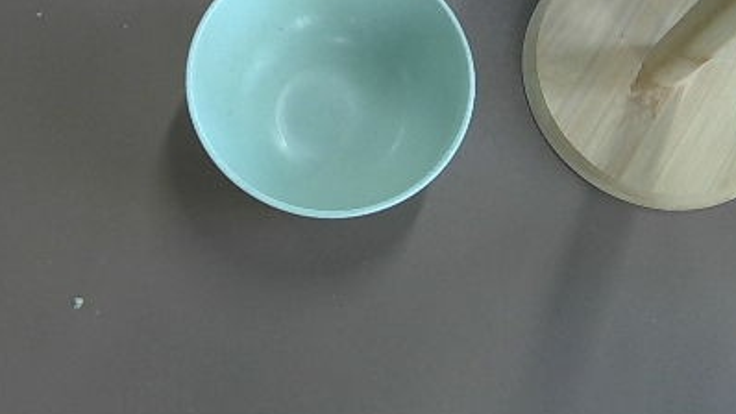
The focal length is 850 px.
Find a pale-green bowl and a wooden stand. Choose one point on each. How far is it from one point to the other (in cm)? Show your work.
Pale-green bowl: at (330, 58), depth ≈ 44.4 cm
Wooden stand: at (662, 61), depth ≈ 43.0 cm
Gap across the image ≈ 16.8 cm
Depth gap = 44.4 - 43.0 = 1.4 cm
Straight-line distance = √(gap across the image² + depth gap²) = √(16.8² + 1.4²) = 16.9 cm
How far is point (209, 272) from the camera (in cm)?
42.5
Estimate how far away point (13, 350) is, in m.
0.409
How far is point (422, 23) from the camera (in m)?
0.420
